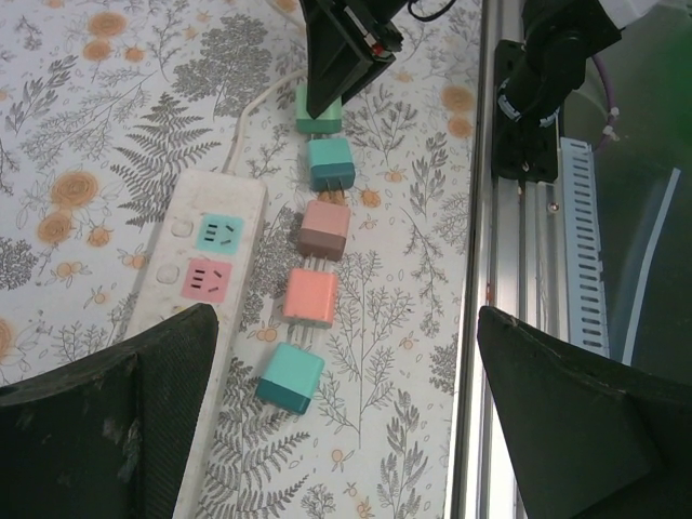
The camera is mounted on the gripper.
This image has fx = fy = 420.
Given the fingertips' 80 mm straight-line range, does the teal plug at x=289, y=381 lie in range?
Options: No | Yes
-> No
Gripper needs clearance from the white power strip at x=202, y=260. Right or left?
Options: right | left
-> right
To drag the white power strip across to the teal plug, does it go up or down in the image?
Options: up | down
-> down
